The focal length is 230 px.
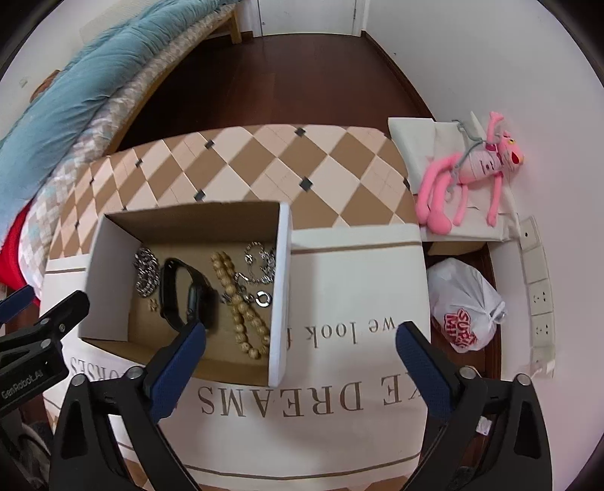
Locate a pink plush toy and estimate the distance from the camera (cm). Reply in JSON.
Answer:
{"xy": [476, 170], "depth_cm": 47.7}

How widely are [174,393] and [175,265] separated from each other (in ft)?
0.532

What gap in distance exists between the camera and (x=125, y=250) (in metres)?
0.195

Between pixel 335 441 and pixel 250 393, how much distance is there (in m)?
0.091

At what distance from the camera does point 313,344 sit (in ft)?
0.631

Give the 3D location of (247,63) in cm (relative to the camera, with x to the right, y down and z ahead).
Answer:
(-34.7, -126.7, 110.5)

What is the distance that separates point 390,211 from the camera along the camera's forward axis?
0.758ft

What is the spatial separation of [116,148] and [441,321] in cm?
98.1

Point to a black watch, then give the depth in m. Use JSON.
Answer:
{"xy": [189, 298], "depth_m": 0.172}

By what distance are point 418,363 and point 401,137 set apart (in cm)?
69.3

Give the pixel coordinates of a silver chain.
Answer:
(146,272)

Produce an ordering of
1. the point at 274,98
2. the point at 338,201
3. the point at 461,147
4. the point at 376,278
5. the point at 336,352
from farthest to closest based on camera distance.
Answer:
1. the point at 274,98
2. the point at 461,147
3. the point at 338,201
4. the point at 376,278
5. the point at 336,352

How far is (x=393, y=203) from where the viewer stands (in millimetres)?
234

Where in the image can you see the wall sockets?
(540, 298)

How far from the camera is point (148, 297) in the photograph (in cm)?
20.4

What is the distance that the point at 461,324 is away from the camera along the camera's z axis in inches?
17.53

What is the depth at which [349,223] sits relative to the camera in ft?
0.746

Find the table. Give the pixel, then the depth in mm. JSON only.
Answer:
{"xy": [359, 272], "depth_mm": 212}

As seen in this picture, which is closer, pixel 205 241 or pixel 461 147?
pixel 205 241

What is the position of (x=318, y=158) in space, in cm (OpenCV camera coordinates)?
(2.1, -11.5, 25.4)

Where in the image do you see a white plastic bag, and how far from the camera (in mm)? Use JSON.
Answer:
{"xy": [464, 306], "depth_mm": 473}

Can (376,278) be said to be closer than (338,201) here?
Yes

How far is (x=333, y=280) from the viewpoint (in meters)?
0.210
